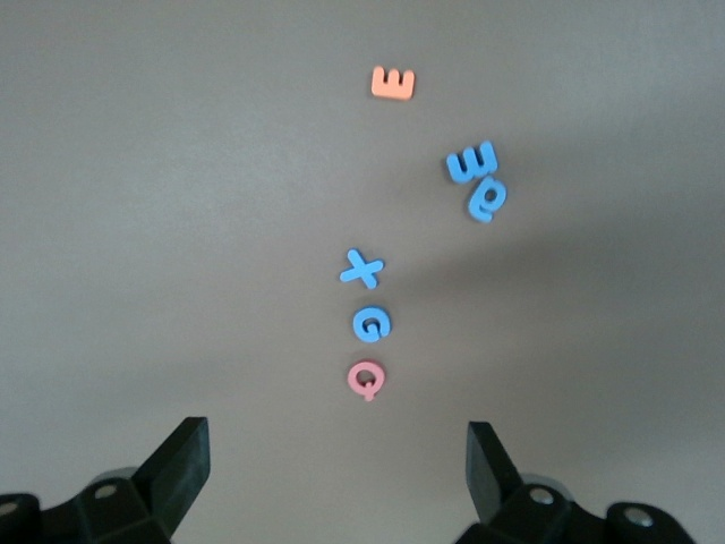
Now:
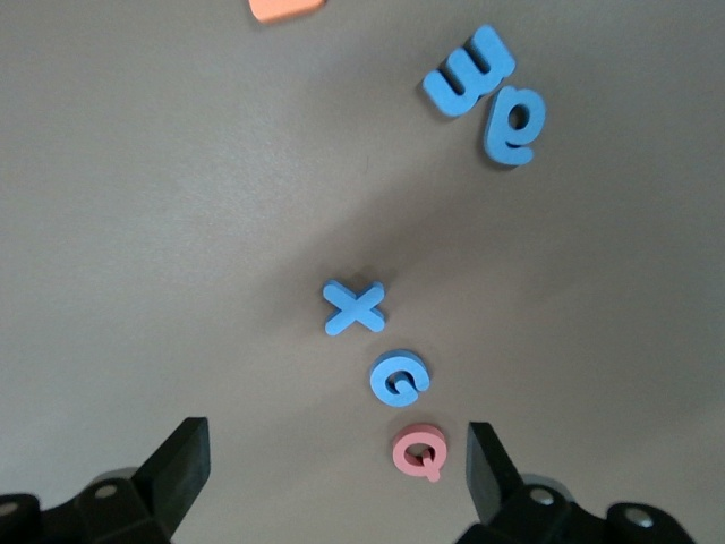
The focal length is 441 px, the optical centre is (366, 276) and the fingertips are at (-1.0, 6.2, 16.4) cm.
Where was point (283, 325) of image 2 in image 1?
[315, 265]
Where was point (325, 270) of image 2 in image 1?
[353, 241]
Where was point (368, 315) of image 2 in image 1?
[368, 276]
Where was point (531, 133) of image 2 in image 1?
[494, 206]
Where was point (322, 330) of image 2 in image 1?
[337, 276]
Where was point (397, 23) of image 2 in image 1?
[444, 122]
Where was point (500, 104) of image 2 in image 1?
[482, 185]
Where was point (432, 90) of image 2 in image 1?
[450, 164]
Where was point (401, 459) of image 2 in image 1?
[352, 378]
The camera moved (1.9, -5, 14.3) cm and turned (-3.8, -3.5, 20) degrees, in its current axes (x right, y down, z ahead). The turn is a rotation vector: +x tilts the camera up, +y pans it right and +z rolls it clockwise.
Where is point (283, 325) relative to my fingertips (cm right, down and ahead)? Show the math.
Same point in image 1: (315, 265)
Lens distortion: small
Without the rotation = (315, 265) rotated by (3.8, 3.5, -20) degrees = (336, 250)
Disparity in y = 250 - 325 = -75 px
Pixels from centre = 250 - 276 = -26 px
Depth = (focal length * move down - pixels from centre * move ahead) / disparity = (441 * (-5) - (-26) * 14.3) / (-75) = (-2205 - (-371.8)) / (-75) = -1833.2 / (-75) = 24.4 cm
Right of the camera = (x - centre x) * depth / focal length = (283 - 366) * 24.4 / 441 = -4.6 cm
Down from the camera = (y - centre y) * depth / focal length = (325 - 276) * 24.4 / 441 = 2.7 cm
Offset = (right, down, depth) - fingertips = (-4.6, 2.7, 24.4) - (-1.0, 6.2, 16.4) = (-3.6, -3.5, 8.0) cm
Would closing now pinch that exact spot? no
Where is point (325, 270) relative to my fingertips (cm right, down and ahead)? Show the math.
Same point in image 1: (353, 241)
Lens distortion: small
Without the rotation = (353, 241) rotated by (3.8, 3.5, -20) degrees = (363, 214)
Disparity in y = 214 - 270 = -56 px
Pixels from centre = 214 - 276 = -62 px
Depth = (focal length * move down - pixels from centre * move ahead) / disparity = (441 * (-5) - (-62) * 14.3) / (-56) = (-2205 - (-886.6)) / (-56) = -1318.4 / (-56) = 23.5 cm
Right of the camera = (x - centre x) * depth / focal length = (325 - 366) * 23.5 / 441 = -2.2 cm
Down from the camera = (y - centre y) * depth / focal length = (270 - 276) * 23.5 / 441 = -0.3 cm
Offset = (right, down, depth) - fingertips = (-2.2, -0.3, 23.5) - (-1.0, 6.2, 16.4) = (-1.2, -6.5, 7.1) cm
Would closing now pinch that exact spot? no
